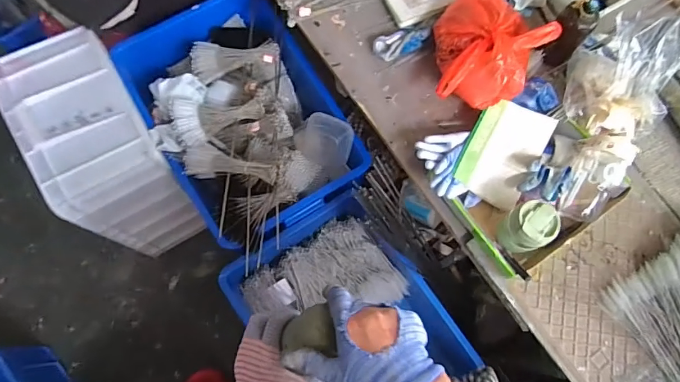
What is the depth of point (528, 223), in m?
0.724
